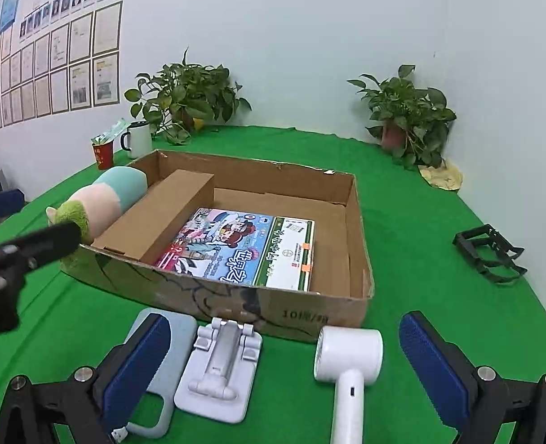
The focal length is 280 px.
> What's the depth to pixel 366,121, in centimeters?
124.2 centimeters
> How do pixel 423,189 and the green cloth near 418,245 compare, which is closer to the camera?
the green cloth near 418,245
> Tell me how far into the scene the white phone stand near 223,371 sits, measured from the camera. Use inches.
9.2 inches
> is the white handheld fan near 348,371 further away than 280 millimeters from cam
no
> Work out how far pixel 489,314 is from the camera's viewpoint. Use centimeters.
32.7 centimeters
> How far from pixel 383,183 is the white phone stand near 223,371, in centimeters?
71.9 centimeters
